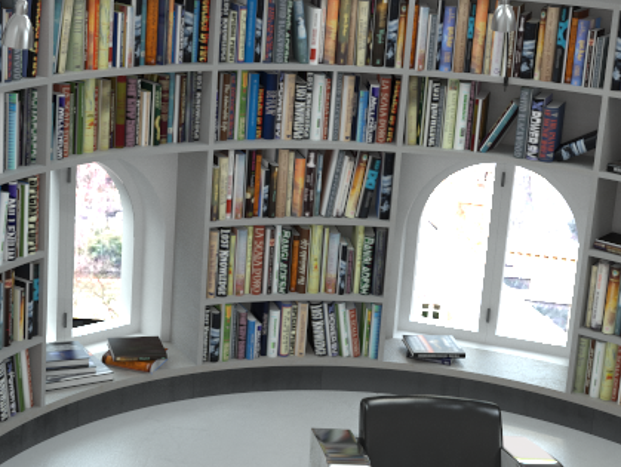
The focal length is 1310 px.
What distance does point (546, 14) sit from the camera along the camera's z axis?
614 centimetres

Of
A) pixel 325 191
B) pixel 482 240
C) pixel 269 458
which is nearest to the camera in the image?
pixel 269 458

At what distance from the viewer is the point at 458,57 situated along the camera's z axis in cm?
626

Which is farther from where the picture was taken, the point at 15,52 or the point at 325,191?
the point at 325,191

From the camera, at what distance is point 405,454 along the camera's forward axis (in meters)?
4.79

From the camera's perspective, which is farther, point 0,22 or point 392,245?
point 392,245

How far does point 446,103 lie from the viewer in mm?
6369

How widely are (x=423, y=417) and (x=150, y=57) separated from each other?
212cm

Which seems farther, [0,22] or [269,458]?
[269,458]

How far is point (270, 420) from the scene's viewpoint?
20.7ft

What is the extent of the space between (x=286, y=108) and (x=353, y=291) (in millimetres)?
1001

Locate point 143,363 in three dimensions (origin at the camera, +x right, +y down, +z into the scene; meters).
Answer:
(-0.80, 0.62, 6.29)

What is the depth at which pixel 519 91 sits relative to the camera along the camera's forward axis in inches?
257

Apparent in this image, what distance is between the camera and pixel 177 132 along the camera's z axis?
6114 mm

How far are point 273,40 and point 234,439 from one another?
1870 millimetres

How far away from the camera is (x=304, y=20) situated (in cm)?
618

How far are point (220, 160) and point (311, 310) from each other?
3.08ft

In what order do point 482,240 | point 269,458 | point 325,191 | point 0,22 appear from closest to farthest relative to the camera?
point 0,22 < point 269,458 < point 325,191 < point 482,240

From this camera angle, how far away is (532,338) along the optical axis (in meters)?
21.0

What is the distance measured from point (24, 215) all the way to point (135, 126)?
769 mm

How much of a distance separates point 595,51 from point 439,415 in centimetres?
212

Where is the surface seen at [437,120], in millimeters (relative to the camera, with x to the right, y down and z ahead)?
(617, -549, 6412)

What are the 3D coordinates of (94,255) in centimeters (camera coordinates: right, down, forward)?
(-445, 46, 2683)
